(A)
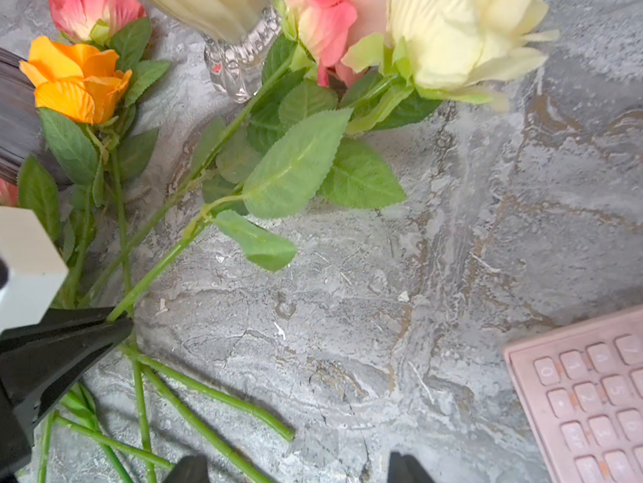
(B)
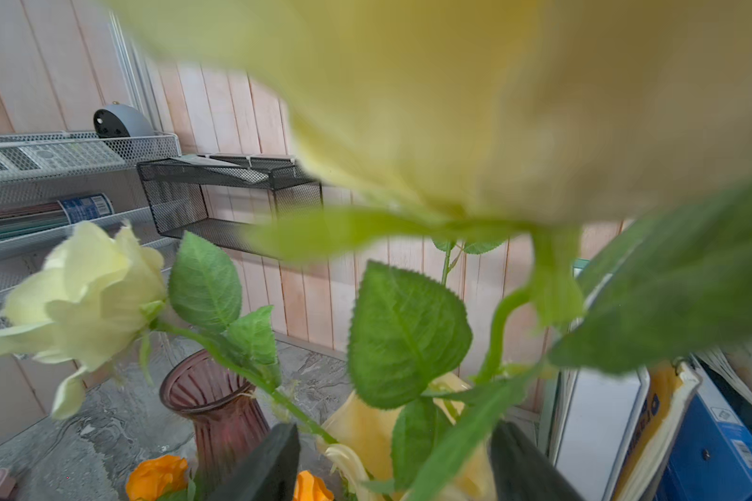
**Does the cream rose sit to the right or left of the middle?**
Left.

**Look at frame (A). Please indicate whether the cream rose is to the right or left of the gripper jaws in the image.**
Right.

